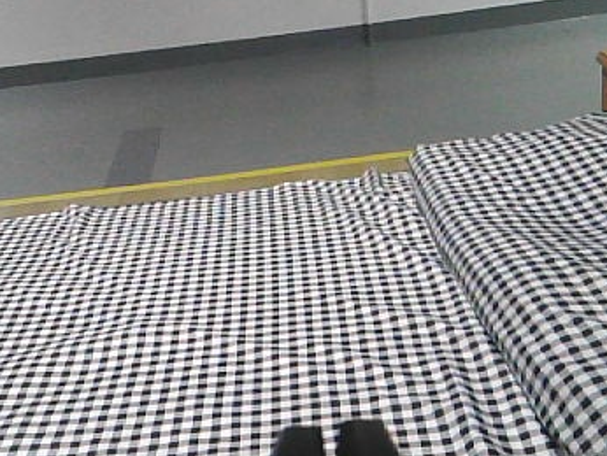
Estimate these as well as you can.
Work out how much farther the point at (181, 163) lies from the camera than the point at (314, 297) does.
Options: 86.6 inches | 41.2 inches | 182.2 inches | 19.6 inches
86.6 inches
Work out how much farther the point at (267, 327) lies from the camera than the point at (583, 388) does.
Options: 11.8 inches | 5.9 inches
11.8 inches
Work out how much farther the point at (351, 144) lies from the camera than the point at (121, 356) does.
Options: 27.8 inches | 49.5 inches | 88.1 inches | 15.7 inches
88.1 inches
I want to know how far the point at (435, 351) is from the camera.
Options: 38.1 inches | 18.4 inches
38.1 inches
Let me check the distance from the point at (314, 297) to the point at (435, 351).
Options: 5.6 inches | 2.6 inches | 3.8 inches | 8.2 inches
8.2 inches
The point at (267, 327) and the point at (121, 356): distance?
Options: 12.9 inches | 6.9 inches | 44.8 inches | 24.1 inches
6.9 inches
